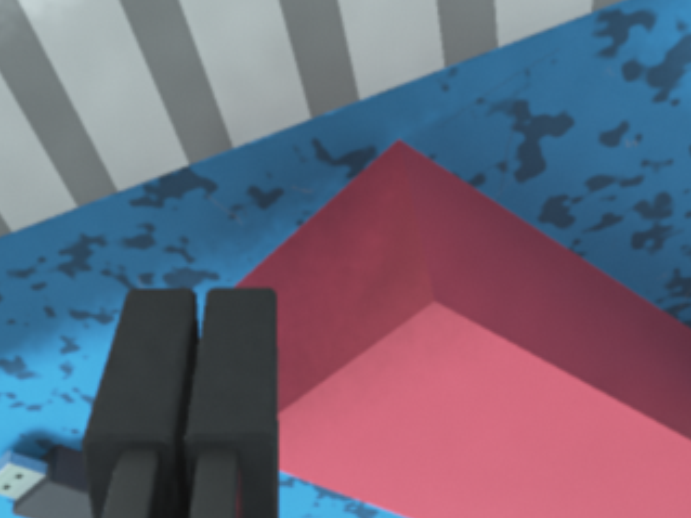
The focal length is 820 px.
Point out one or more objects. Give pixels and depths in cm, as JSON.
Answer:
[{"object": "block", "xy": [523, 395], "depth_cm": 12.6}, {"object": "plug", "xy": [44, 486], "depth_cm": 18.1}]

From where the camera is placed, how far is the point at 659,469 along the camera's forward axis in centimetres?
14.6

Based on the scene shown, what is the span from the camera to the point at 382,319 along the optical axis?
0.114m

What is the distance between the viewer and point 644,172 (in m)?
0.140

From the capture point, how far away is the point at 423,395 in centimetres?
12.3

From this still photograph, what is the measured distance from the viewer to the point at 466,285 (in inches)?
4.59

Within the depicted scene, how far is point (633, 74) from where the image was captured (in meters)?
0.125
